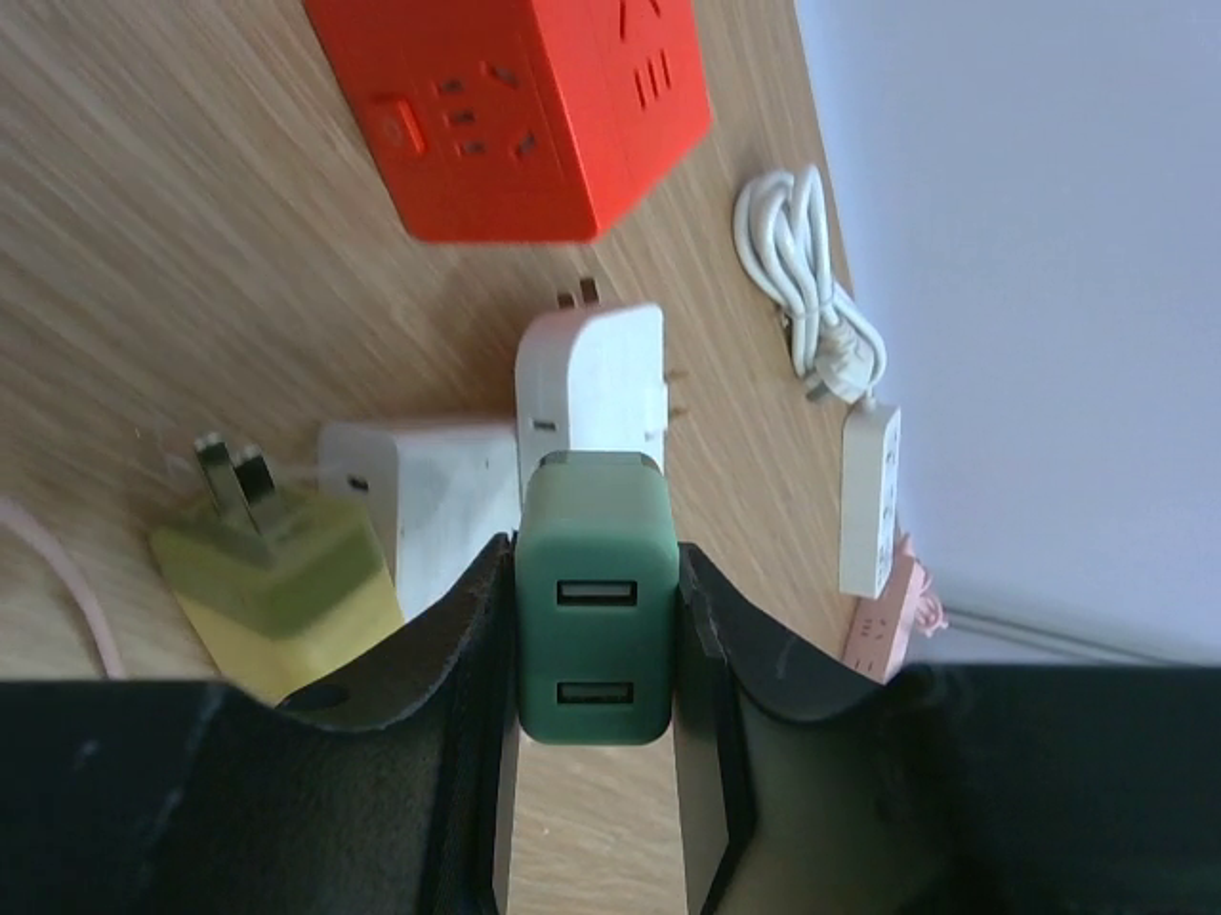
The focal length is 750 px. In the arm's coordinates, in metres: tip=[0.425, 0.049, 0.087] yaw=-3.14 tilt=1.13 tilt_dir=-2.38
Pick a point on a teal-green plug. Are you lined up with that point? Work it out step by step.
Teal-green plug: pixel (596, 551)
Where the gripper would land if lowered vertically: (432, 518)
Gap right in the image ≈ -0.027 m (as if seen from straight overhead; perspective puts the point's pixel right of the landing spot)
Gap up in the image ≈ 0.011 m (as if seen from straight overhead; perspective puts the point's pixel below the landing spot)
Image right, in the arm's axes = (cos(yaw), sin(yaw)) = (cos(-3.14), sin(-3.14)) = (-1.000, -0.002)
Image up, in the arm's axes = (-sin(yaw), cos(yaw)) = (0.002, -1.000)
Move = gap right · image right + gap up · image up = -0.027 · (-1.000, -0.002) + 0.011 · (0.002, -1.000) = (0.027, -0.011) m
New position = tip + move = (0.425, 0.049) + (0.027, -0.011) = (0.452, 0.038) m
Length of the move = √(0.027² + (-0.011)²) = 0.029 m
Lined up (within 0.02 m)? 0.029 ≥ 0.02, so no
